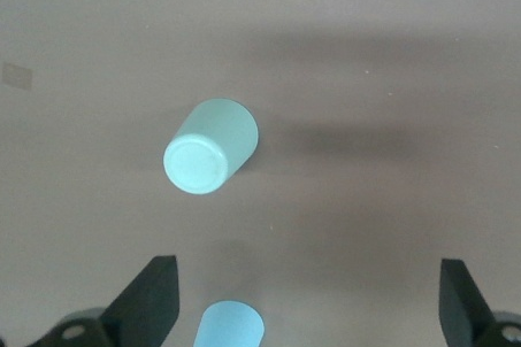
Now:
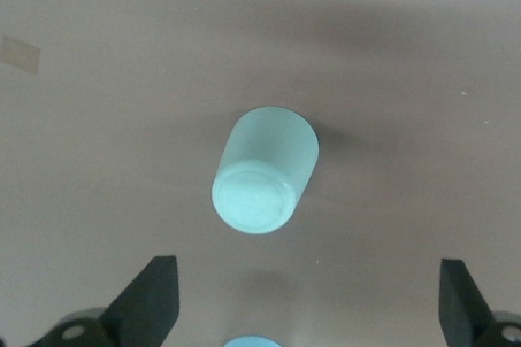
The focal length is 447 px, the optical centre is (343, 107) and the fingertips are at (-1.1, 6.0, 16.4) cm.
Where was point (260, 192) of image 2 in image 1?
[199, 158]
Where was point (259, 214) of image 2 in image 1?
[200, 176]
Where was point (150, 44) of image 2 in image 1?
[115, 58]
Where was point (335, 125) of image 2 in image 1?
[269, 110]
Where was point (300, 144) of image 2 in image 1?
[237, 124]
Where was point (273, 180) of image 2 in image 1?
[208, 149]
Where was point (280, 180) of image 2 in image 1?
[214, 149]
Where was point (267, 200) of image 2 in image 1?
[205, 164]
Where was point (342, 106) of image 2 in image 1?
[272, 93]
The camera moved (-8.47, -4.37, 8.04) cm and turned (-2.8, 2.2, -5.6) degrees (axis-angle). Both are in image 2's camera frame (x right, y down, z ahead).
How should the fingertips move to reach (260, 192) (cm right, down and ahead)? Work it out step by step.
Match in image 1: (199, 158)
Lens distortion: small
Without the rotation = (199, 158) rotated by (2.8, -2.2, 5.6) degrees = (177, 121)
Parallax in x = 177 - 260 = -83 px
Pixels from centre = 177 - 343 = -166 px
Depth = (focal length × move right - pixels from centre × move ahead) / parallax = (447 × (-8.47) - (-166) × 8.04) / (-83) = (-3786.09 - (-1334.64)) / (-83) = -2451.45 / (-83) = 29.5 cm
Right of the camera = (x - centre x) × depth / focal length = (260 - 343) × 29.5 / 447 = -5.5 cm
Down from the camera = (y - centre y) × depth / focal length = (192 - 107) × 29.5 / 447 = 5.6 cm
From the fingertips = (right, down, depth) - fingertips = (-5.5, 5.6, 29.5) - (-1.1, 6.0, 16.4) = (-4.4, -0.4, 13.1) cm
Between the fingers? no
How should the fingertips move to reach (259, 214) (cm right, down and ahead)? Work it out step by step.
Match in image 1: (200, 176)
Lens distortion: small
Without the rotation = (200, 176) rotated by (2.8, -2.2, 5.6) degrees = (177, 139)
Parallax in x = 177 - 259 = -82 px
Pixels from centre = 177 - 343 = -166 px
Depth = (focal length × move right - pixels from centre × move ahead) / parallax = (447 × (-8.47) - (-166) × 8.04) / (-82) = (-3786.09 - (-1334.64)) / (-82) = -2451.45 / (-82) = 29.9 cm
Right of the camera = (x - centre x) × depth / focal length = (259 - 343) × 29.9 / 447 = -5.6 cm
Down from the camera = (y - centre y) × depth / focal length = (214 - 107) × 29.9 / 447 = 7.2 cm
From the fingertips = (right, down, depth) - fingertips = (-5.6, 7.2, 29.9) - (-1.1, 6.0, 16.4) = (-4.5, 1.2, 13.5) cm
Between the fingers? no
